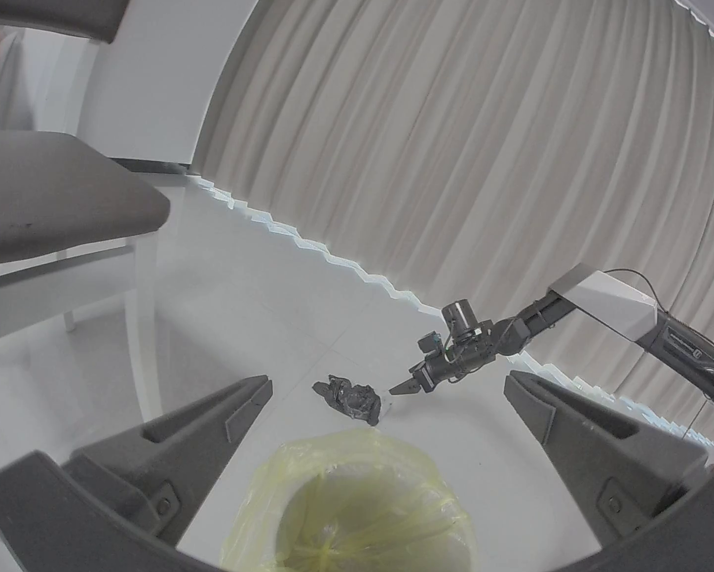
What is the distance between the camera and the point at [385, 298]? The point at [385, 298] sits about 1.325 meters away.
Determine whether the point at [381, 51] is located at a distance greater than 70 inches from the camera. No
